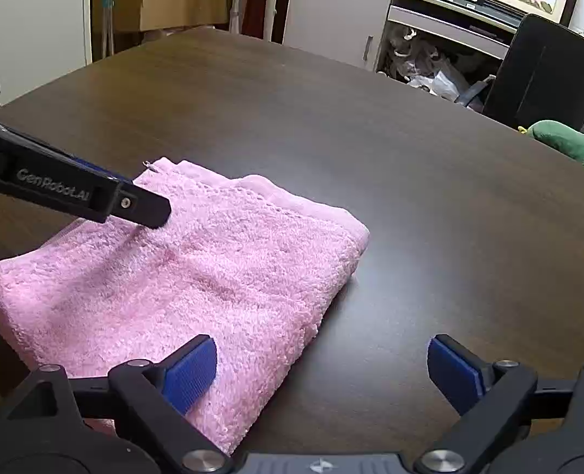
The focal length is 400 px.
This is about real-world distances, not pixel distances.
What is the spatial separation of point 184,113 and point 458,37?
1300 millimetres

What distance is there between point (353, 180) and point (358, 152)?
0.051 metres

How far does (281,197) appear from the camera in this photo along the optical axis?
24.9 centimetres

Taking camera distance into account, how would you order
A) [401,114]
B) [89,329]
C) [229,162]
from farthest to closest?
[401,114] > [229,162] > [89,329]

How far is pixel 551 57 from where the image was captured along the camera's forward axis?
990 millimetres

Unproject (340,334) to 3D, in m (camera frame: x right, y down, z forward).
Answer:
(0.028, 0.057, 0.231)

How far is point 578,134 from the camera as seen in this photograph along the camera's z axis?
95.4cm

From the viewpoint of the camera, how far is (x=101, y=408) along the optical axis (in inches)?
3.36

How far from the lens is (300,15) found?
1479mm

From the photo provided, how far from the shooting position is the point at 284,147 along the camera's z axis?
0.373 m

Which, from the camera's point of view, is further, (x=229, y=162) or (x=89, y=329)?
(x=229, y=162)

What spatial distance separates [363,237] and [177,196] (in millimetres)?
115

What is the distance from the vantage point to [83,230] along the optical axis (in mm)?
187

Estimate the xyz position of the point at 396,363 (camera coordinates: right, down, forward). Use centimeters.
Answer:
(5.9, 7.2, 21.9)

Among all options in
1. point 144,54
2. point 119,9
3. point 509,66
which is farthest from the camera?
point 119,9

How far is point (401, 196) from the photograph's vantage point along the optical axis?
341mm

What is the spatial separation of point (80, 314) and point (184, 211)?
0.090 meters

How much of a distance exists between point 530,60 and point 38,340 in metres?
1.360

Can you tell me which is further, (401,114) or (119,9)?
(119,9)

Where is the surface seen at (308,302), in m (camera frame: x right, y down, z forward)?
(0.007, 0.028, 0.176)

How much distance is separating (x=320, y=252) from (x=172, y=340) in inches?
3.21

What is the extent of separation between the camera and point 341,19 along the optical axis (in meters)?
1.418

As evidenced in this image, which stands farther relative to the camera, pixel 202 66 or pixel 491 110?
pixel 491 110
